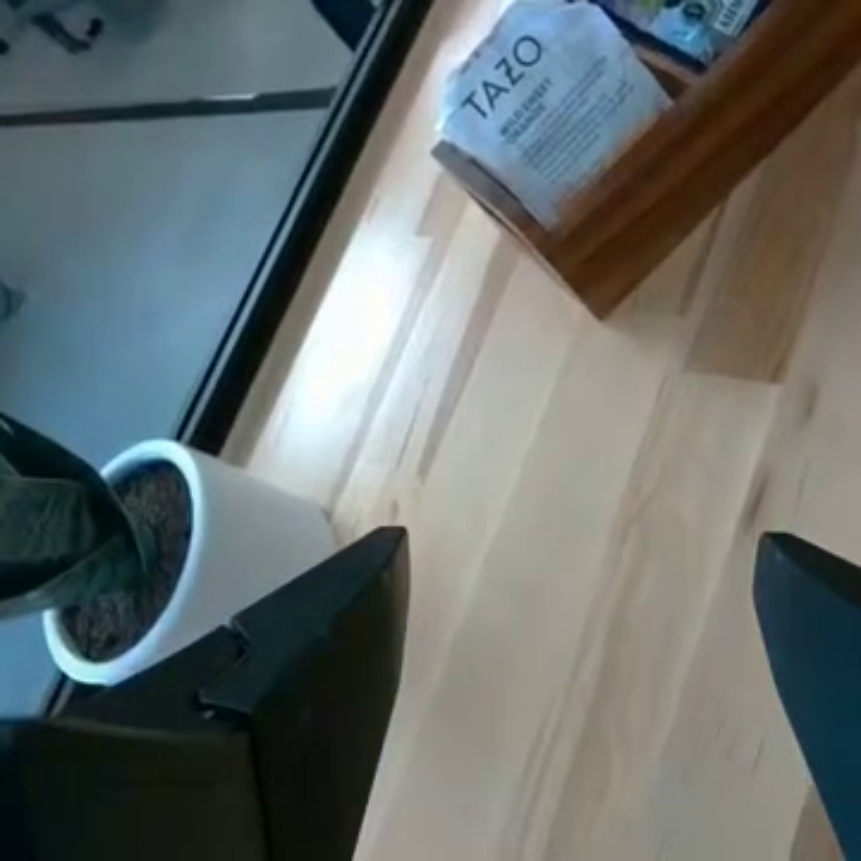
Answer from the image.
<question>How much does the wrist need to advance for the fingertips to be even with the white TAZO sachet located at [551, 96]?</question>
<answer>Along the gripper's pointing direction, the white TAZO sachet located at [551, 96] lies ahead of the fingertips by 8.1in.</answer>
